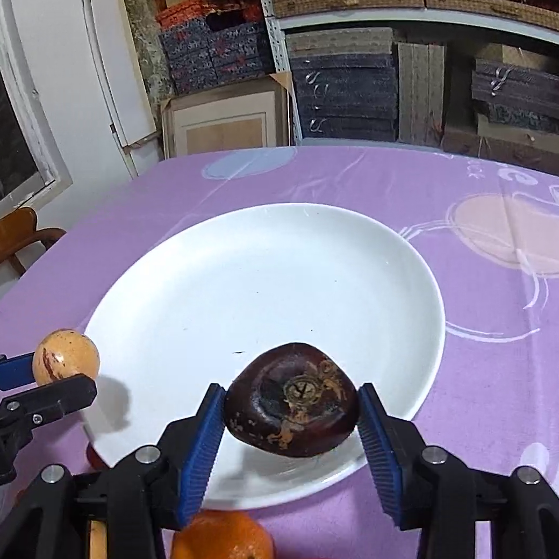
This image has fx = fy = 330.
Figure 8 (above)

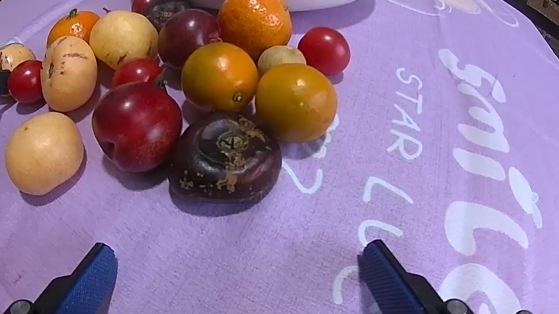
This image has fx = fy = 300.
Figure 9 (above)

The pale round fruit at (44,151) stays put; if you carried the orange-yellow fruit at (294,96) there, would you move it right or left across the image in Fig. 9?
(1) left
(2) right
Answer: 1
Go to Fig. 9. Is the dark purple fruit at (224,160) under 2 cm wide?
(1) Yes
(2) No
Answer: 2
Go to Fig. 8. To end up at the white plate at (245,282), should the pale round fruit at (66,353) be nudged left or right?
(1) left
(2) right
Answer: 2
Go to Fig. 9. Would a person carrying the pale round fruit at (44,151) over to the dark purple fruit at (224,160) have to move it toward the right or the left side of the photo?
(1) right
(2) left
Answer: 1
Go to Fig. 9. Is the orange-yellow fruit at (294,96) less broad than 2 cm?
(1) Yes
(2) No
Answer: 2
